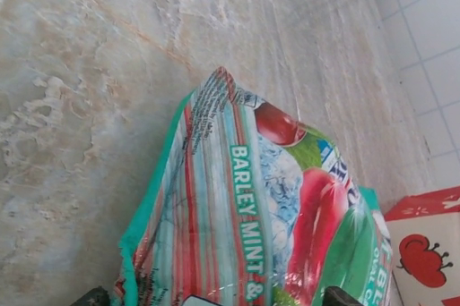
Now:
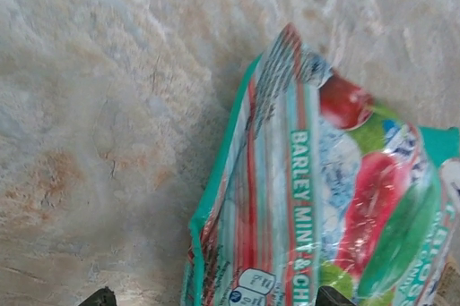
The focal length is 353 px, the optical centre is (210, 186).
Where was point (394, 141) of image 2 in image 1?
moved
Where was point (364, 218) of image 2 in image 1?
moved
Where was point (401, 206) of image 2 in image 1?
moved
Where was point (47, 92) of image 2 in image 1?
out of view
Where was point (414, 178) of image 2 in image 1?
moved
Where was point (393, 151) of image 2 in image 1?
moved
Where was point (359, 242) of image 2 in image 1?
moved
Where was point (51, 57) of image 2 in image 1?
out of view
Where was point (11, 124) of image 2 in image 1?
out of view
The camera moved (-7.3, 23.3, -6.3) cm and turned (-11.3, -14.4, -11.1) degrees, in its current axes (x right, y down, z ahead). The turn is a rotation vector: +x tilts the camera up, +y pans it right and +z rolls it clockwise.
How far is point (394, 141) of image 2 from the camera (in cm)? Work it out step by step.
In image 1: it moved, so can't triangulate
Depth by eye ≈ 11.7 cm
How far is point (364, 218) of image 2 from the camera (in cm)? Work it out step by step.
In image 1: it moved, so can't triangulate
Depth by eye ≈ 12.0 cm
